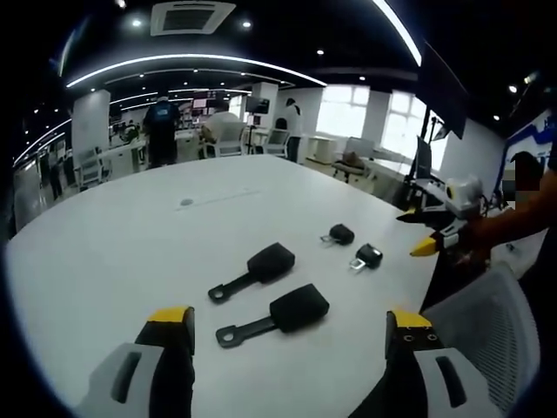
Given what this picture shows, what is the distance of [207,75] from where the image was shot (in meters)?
3.99

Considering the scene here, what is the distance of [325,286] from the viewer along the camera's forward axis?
298mm

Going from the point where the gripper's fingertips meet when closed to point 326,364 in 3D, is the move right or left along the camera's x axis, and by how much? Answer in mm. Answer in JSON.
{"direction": "right", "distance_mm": 47}

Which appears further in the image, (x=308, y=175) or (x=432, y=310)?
(x=308, y=175)

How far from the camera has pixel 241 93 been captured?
537.4 cm

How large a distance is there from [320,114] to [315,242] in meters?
6.00

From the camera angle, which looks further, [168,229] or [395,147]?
[395,147]

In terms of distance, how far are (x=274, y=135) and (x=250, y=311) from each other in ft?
11.55

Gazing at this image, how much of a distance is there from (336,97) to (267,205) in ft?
19.10

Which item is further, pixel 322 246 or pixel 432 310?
pixel 322 246

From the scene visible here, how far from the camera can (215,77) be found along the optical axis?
4307mm

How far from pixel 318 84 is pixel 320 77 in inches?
12.28

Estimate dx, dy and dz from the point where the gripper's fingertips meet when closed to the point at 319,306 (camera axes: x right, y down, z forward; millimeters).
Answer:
(42, 52, 118)

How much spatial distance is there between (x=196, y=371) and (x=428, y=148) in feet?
4.57

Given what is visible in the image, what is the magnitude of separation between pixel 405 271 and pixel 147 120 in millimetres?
3150

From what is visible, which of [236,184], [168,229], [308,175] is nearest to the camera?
[168,229]

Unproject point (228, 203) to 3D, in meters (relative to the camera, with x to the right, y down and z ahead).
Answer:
(-0.169, -0.063, 0.523)

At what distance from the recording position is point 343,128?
4.72 m

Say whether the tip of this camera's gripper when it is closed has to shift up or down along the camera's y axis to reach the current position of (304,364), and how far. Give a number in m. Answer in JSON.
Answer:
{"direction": "down", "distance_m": 0.111}

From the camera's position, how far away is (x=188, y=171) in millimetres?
777

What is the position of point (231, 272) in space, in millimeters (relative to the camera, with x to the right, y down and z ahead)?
(-93, 80, 299)

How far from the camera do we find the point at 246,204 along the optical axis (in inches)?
20.88

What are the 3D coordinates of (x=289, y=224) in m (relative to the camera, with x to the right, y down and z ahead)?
(0.008, -0.002, 0.463)

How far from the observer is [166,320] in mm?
75

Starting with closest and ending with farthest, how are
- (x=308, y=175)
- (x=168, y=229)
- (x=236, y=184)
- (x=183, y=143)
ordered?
(x=168, y=229)
(x=236, y=184)
(x=308, y=175)
(x=183, y=143)

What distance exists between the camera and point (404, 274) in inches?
13.33

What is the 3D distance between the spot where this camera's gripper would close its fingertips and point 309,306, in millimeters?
126
